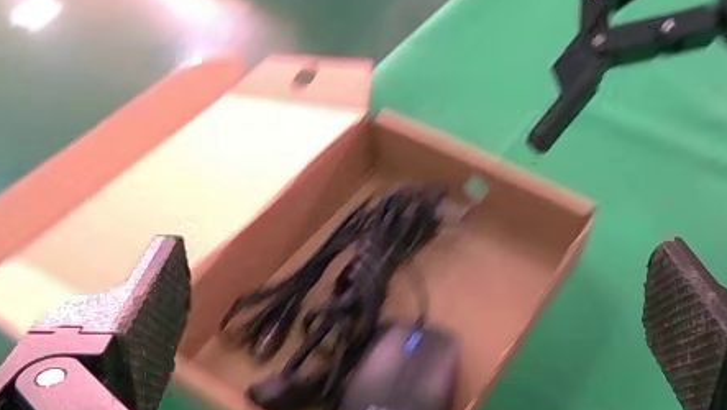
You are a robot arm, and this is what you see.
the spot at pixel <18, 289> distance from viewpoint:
0.511m
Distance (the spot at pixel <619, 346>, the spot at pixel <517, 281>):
0.081m
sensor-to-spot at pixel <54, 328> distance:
0.120m
